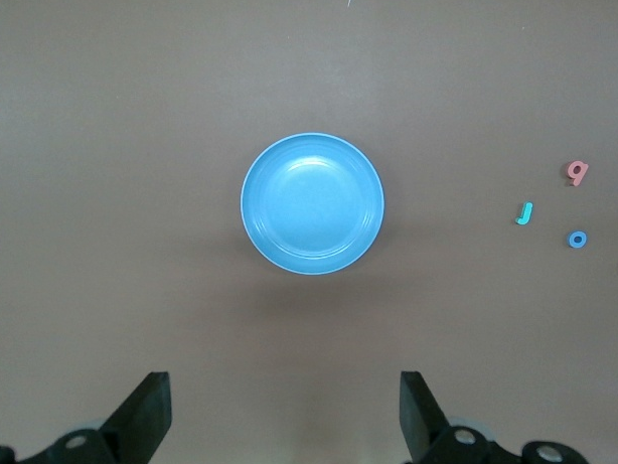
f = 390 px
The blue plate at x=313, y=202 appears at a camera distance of 0.55 meters.
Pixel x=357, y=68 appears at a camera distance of 0.52 meters.
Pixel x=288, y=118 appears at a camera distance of 0.54 meters.
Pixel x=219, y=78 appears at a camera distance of 0.53 meters.
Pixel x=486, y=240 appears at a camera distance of 0.57 meters.
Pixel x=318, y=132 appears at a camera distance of 0.54 meters.
